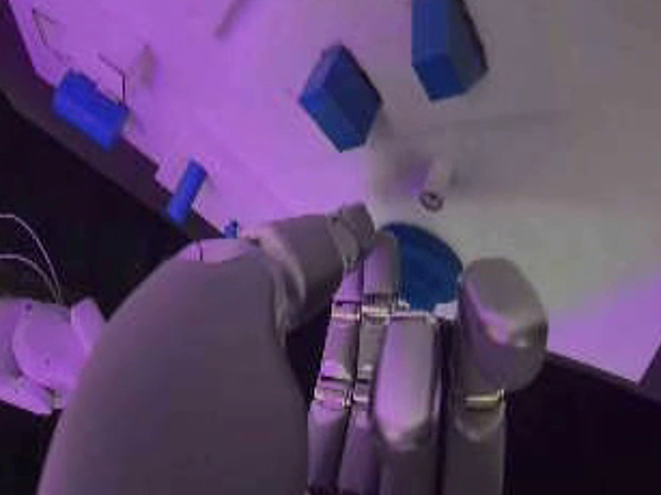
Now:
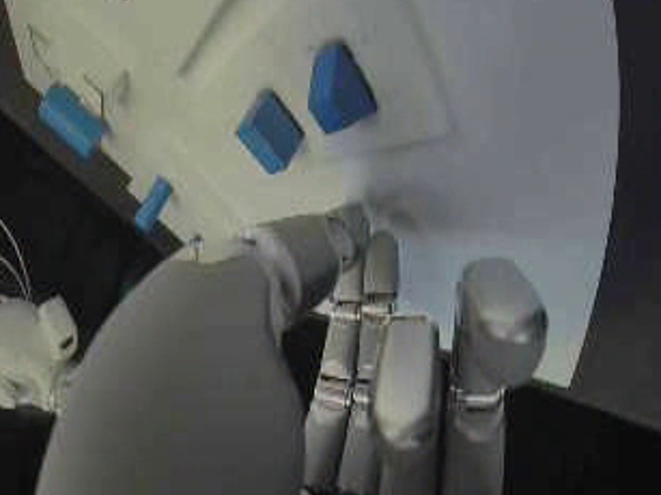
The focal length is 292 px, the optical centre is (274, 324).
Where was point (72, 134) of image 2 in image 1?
[90, 125]
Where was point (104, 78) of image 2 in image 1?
[123, 55]
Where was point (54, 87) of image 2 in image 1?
[68, 75]
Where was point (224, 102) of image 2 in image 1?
[275, 66]
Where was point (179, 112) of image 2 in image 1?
[216, 85]
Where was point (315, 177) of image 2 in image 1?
[386, 152]
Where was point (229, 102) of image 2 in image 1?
[281, 65]
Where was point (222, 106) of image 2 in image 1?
[272, 71]
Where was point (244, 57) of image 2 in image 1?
[304, 4]
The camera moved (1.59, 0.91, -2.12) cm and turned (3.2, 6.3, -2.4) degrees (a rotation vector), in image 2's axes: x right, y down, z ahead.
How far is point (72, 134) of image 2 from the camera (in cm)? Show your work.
Same point in image 1: (90, 125)
Lens distortion: too large to triangulate
Depth by eye ≈ 19.9 cm
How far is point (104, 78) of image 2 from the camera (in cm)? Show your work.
Same point in image 1: (123, 55)
Lens distortion: too large to triangulate
Depth by eye ≈ 13.3 cm
